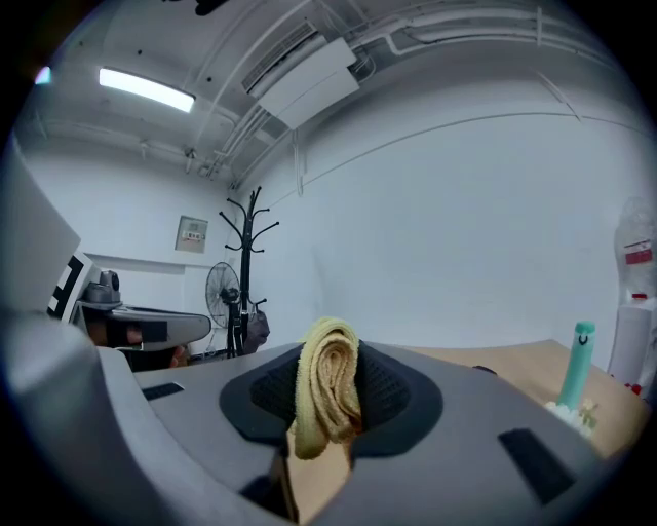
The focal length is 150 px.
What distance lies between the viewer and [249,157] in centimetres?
225.9

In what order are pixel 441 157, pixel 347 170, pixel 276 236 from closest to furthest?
pixel 441 157 < pixel 347 170 < pixel 276 236

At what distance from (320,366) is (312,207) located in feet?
4.871

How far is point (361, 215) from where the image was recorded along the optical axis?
111.2 centimetres

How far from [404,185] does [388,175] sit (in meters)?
0.162

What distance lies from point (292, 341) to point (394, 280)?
1123mm

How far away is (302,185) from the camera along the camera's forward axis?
1583 millimetres

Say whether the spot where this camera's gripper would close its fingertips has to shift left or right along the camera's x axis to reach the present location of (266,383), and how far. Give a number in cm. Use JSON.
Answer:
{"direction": "left", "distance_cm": 2.3}

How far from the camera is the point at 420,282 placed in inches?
32.69

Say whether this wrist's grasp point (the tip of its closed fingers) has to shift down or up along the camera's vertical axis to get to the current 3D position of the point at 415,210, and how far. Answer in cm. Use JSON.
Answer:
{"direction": "up", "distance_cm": 38.8}

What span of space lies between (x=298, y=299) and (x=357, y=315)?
0.609 meters

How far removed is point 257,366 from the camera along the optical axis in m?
0.064

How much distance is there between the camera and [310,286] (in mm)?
1331

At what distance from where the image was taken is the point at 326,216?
1314 mm

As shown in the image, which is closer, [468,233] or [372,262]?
[468,233]

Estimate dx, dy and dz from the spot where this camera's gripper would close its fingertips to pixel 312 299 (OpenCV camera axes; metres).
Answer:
(-0.149, 0.257, 1.194)

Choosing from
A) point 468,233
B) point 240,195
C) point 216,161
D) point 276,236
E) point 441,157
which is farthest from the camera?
point 240,195

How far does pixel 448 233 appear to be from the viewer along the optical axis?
2.503 feet

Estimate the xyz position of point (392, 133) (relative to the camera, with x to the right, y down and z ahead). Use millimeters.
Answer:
(510, -1074, 1015)

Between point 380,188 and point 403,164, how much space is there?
0.248 metres

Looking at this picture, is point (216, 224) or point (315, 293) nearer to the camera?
point (315, 293)

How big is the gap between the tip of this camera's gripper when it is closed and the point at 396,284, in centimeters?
90.8

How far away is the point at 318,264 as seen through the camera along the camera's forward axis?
4.268ft

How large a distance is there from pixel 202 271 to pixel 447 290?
322.5 cm

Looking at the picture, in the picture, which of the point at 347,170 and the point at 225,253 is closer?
the point at 347,170

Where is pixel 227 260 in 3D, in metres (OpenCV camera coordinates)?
(-1.915, -0.048, 2.576)

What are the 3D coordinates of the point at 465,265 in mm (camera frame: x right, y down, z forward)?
(732, 14, 692)
